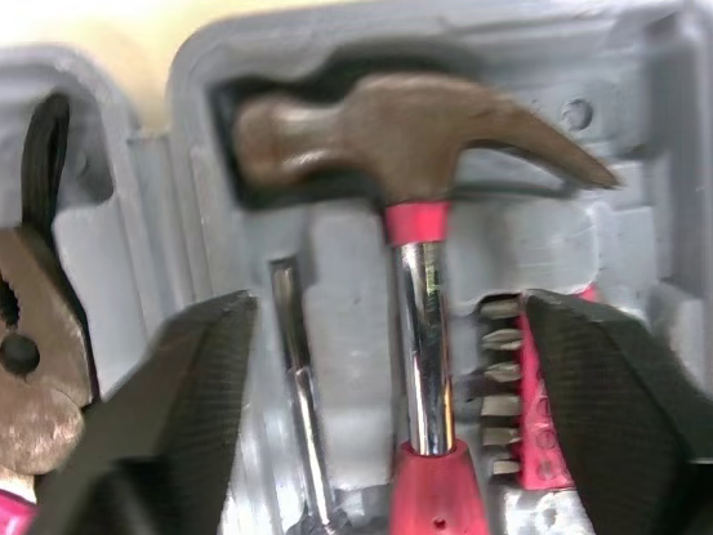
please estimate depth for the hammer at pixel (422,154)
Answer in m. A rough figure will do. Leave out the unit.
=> 0.10
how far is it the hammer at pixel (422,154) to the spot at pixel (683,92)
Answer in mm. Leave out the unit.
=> 60
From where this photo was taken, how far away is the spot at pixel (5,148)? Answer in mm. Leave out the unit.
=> 103
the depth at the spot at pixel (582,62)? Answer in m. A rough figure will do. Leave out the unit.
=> 0.11
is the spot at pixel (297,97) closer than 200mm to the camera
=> Yes
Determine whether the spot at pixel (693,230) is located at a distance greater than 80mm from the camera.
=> Yes
